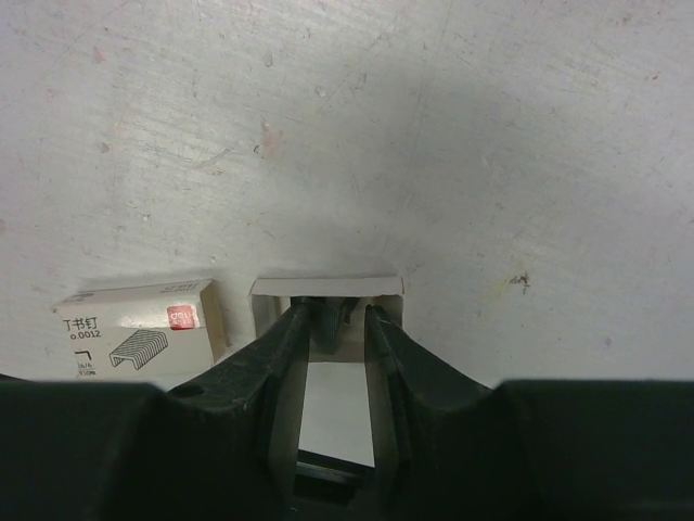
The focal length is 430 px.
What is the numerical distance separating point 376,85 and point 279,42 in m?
0.031

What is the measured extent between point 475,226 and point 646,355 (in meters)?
0.091

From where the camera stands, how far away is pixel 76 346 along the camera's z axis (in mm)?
146

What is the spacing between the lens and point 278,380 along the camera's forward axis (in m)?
0.081

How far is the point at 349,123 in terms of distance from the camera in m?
0.132

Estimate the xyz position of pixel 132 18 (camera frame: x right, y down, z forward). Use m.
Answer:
(-0.061, -0.069, 0.121)

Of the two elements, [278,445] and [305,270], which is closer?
[278,445]

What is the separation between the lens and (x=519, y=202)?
0.463ft

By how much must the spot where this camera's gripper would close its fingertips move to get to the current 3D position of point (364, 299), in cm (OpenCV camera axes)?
(1.0, -0.5, 0.3)

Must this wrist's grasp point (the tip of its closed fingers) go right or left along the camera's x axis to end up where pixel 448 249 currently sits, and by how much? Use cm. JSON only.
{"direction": "right", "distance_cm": 3.9}

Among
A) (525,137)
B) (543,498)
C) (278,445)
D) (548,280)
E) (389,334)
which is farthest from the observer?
(548,280)

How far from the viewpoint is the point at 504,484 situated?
0.035m

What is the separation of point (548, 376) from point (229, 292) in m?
0.129

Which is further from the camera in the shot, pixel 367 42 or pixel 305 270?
pixel 305 270

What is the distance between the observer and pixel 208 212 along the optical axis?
0.144m

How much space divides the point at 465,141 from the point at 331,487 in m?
0.169

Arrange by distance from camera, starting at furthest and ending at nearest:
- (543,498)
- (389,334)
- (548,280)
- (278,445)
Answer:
1. (548,280)
2. (389,334)
3. (278,445)
4. (543,498)

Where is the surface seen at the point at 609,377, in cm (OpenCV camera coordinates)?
(10.7, 4.8, 17.0)

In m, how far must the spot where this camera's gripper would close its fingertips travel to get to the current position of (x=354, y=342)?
0.018

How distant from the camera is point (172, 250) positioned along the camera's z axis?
0.491ft

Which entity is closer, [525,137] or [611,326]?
[525,137]

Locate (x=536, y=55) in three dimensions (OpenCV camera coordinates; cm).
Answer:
(5.6, -5.9, 12.3)

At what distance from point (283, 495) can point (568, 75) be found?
0.446ft

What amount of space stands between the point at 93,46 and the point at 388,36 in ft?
0.283

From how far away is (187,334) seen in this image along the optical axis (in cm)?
14.4

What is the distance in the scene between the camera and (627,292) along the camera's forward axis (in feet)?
0.507

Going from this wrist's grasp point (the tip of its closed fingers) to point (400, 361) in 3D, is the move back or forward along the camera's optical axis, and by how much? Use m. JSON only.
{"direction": "back", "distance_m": 0.058}
